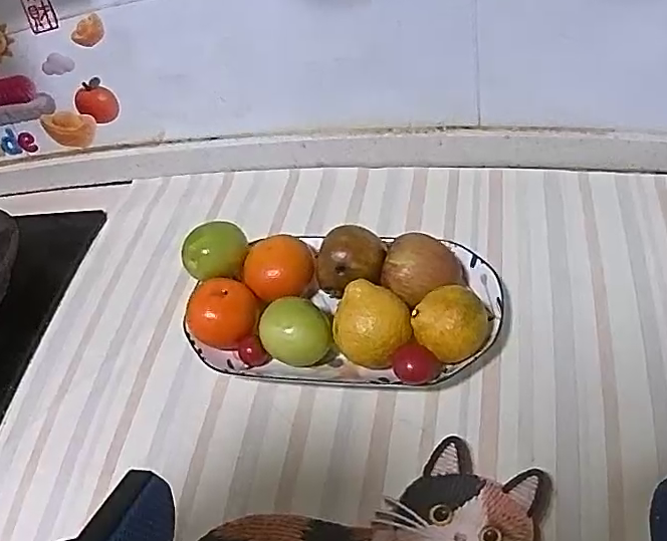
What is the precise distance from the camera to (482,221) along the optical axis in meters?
0.603

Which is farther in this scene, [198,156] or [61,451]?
[198,156]

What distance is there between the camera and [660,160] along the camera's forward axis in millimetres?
602

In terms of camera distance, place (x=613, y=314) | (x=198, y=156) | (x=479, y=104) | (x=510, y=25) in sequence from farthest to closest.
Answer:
1. (x=198, y=156)
2. (x=479, y=104)
3. (x=510, y=25)
4. (x=613, y=314)

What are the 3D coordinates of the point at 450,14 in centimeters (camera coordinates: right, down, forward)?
(10.6, -24.5, 54.9)

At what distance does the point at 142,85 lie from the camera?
674 mm

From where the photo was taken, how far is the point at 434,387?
1.588ft

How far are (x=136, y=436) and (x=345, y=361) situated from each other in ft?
0.631

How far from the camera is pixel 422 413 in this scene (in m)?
0.470

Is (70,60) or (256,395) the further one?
(70,60)

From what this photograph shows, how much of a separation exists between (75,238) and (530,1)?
0.565 m

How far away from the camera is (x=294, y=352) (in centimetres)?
48.4

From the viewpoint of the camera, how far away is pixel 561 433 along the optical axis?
43.4cm

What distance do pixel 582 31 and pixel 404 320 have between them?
0.330m

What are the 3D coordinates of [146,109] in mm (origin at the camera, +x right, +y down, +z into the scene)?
(-225, -191, 701)

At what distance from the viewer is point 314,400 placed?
497 mm

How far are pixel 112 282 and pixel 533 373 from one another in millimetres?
439

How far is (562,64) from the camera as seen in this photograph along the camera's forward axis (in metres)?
0.564

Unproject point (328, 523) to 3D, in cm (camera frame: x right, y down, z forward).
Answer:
(-0.6, 18.1, 42.1)

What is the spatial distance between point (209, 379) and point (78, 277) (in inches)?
9.30

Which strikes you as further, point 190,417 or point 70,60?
point 70,60

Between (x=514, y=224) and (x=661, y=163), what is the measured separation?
0.191 meters

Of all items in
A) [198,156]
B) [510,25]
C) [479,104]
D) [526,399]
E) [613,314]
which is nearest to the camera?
[526,399]
